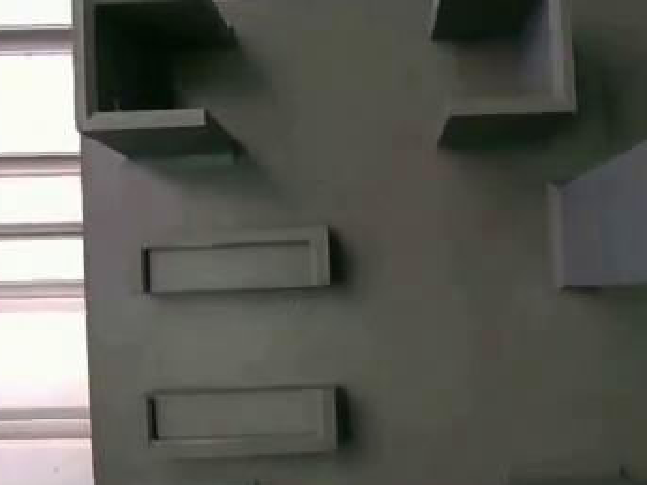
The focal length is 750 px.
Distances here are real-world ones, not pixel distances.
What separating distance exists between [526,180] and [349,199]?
0.05 m

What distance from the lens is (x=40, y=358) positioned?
236 mm

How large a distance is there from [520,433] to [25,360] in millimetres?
154

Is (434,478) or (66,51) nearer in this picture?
(434,478)

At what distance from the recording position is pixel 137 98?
0.22m

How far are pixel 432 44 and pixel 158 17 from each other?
0.260ft

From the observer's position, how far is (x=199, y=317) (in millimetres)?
226

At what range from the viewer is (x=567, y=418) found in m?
0.22

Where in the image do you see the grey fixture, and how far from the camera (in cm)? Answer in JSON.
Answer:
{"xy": [430, 347], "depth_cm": 22.1}

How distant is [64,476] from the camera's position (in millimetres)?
233

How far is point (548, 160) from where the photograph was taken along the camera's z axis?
0.22 metres

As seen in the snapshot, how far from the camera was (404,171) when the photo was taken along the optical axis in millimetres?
224

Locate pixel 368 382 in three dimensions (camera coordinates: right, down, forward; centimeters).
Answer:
(1.4, 4.2, 22.1)

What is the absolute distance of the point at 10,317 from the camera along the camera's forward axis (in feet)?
0.78

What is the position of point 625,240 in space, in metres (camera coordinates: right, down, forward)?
(0.064, 0.000, 0.152)

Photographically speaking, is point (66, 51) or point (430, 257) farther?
point (66, 51)

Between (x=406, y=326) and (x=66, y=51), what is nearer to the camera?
(x=406, y=326)
